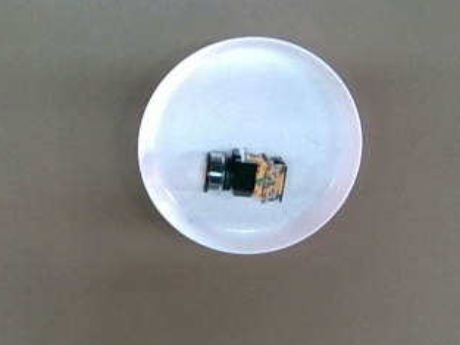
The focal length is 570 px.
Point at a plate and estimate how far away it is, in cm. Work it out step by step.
Position in the image: (259, 94)
Opposite edges: (138, 145), (362, 145)
Size in the image = 362 - 138 = 224 px
Physical size ≈ 18.5 cm
Depth = focal length × physical size / size in the image = 570 × 18.5 / 224 = 47.1 cm
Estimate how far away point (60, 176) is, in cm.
49.6
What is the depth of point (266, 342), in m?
0.552
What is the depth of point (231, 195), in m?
0.500
